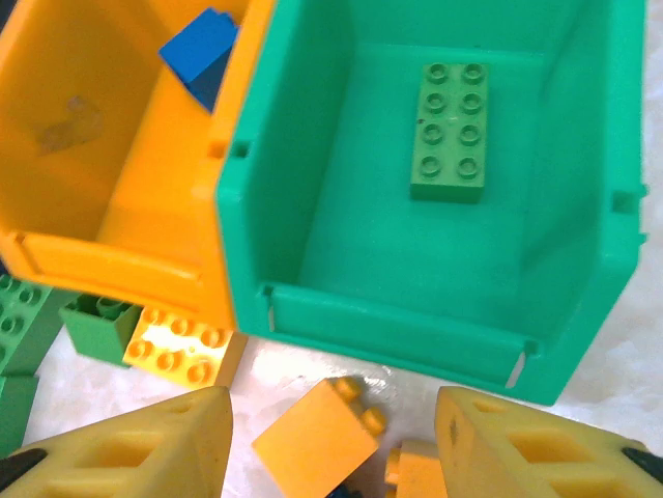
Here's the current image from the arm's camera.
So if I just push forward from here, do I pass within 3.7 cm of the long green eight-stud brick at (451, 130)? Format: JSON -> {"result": false}
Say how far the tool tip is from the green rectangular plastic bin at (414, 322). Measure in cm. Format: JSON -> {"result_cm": 5.8}
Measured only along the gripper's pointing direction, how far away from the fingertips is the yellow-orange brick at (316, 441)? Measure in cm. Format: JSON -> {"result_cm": 3.6}
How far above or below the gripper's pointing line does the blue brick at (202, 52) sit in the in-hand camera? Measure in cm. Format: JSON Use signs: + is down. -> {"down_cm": -7.5}
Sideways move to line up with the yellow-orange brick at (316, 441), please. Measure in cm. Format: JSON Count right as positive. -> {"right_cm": -0.6}
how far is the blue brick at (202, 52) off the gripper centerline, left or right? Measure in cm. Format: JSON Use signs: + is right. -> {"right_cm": -6.6}
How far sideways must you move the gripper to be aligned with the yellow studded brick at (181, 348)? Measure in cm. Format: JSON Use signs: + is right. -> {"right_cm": -6.8}
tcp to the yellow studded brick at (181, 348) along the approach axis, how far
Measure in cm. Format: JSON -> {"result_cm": 7.8}
